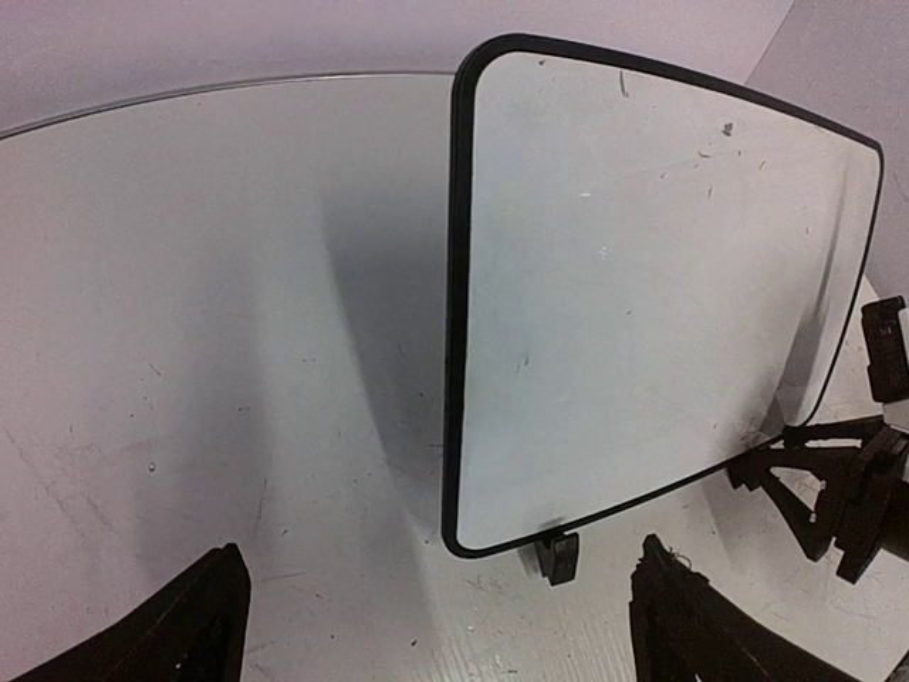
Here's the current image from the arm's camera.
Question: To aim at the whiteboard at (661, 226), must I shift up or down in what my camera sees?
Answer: up

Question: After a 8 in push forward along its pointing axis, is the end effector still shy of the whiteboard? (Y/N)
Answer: N

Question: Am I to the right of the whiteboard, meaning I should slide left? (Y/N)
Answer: N

